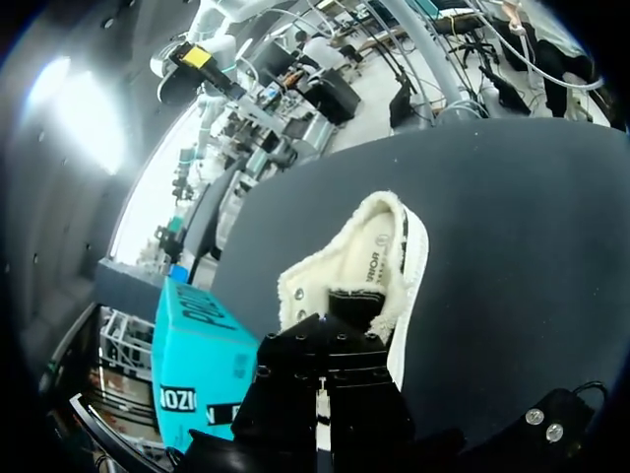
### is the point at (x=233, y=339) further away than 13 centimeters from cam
Yes

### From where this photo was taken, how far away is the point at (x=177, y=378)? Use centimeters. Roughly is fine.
20

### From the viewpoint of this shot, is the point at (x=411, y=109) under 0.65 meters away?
No

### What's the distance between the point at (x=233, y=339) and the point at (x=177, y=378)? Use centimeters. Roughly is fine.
12

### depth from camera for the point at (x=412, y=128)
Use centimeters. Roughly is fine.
85

